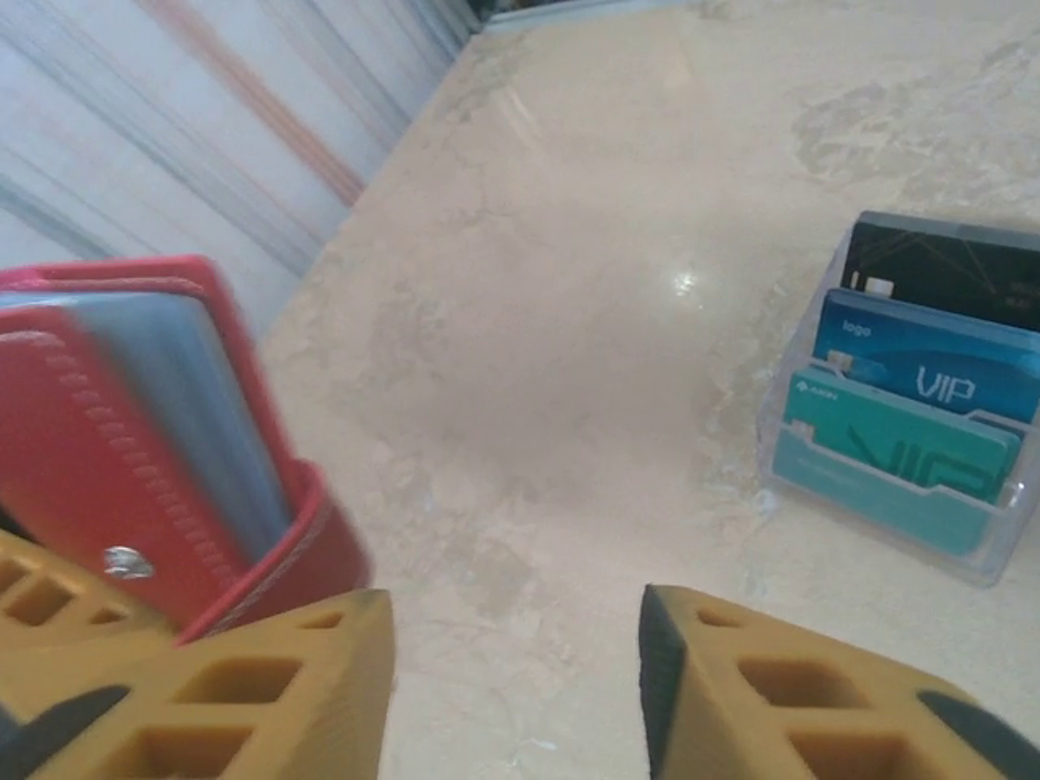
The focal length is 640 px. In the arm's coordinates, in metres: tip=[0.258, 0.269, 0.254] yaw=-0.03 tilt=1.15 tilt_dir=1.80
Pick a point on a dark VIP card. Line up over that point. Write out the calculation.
Dark VIP card: pixel (948, 267)
Going straight down, the gripper lands at: (811, 756)
Offset right in the image ≈ 0.106 m
Offset up in the image ≈ 0.168 m
Image right, in the arm's axes = (cos(yaw), sin(yaw)) = (cos(-0.03), sin(-0.03)) = (1.000, -0.030)
Image up, in the arm's axes = (-sin(yaw), cos(yaw)) = (0.030, 1.000)
Move = offset right · image right + offset up · image up = 0.106 · (1.000, -0.030) + 0.168 · (0.030, 1.000) = (0.111, 0.165) m
New position = tip + move = (0.258, 0.269) + (0.111, 0.165) = (0.369, 0.434) m
Length of the move = √(0.111² + 0.165²) = 0.199 m
Lined up to begin with (within 0.02 m)? 0.199 ≥ 0.02, so no
